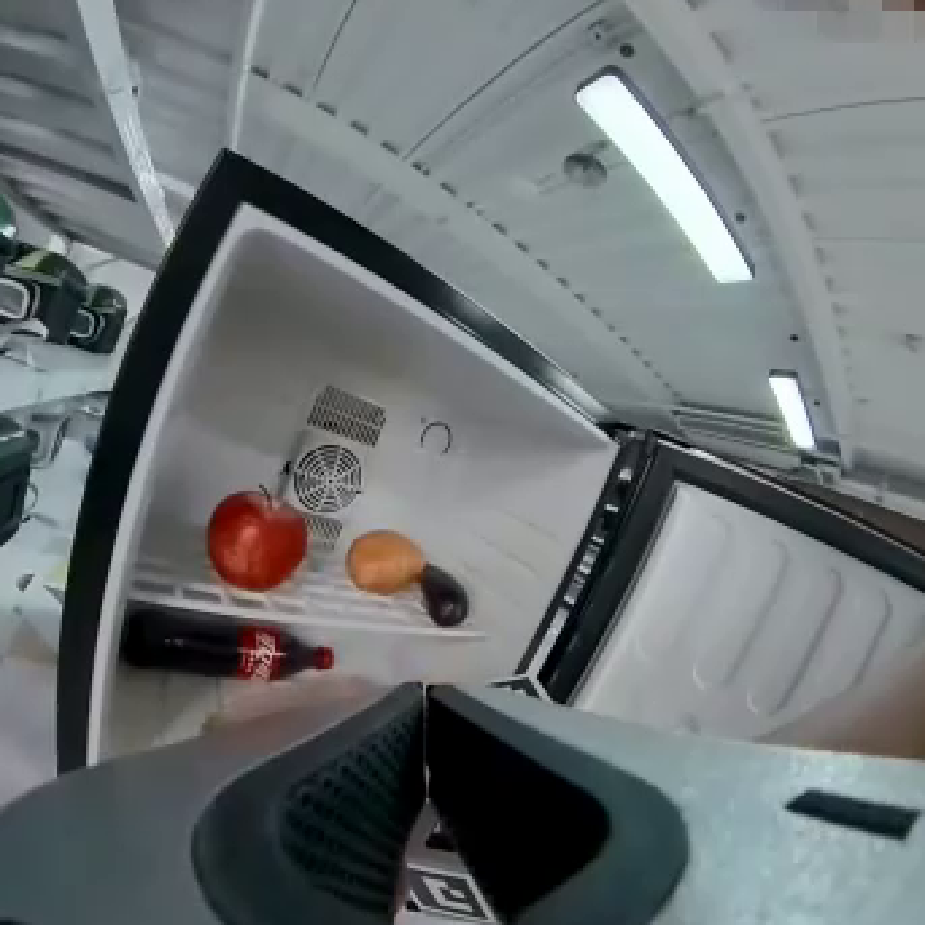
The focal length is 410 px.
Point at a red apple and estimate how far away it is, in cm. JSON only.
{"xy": [257, 540], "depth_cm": 29.3}
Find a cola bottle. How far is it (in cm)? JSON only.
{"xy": [203, 648], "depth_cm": 38.9}
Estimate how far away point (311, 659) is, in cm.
47.9
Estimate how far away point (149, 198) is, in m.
0.637
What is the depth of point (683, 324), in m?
2.747
